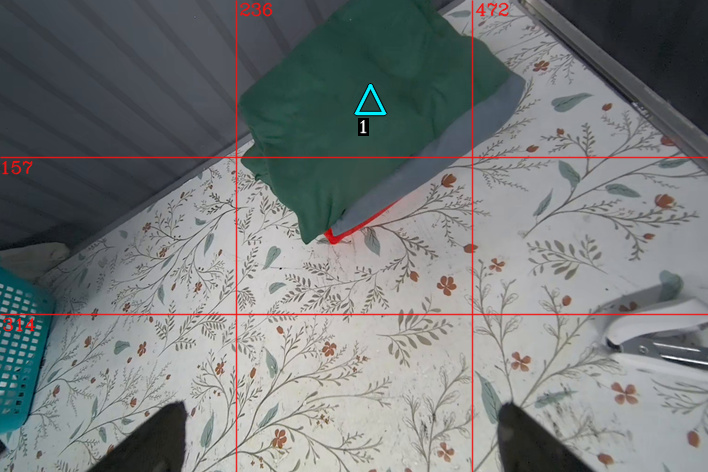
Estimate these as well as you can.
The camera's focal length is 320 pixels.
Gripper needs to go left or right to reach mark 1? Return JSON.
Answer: {"result": "right"}
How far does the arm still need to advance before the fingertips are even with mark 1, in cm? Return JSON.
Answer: {"result_cm": 25.0}
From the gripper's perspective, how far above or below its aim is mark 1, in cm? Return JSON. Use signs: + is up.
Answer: {"up_cm": 6.7}
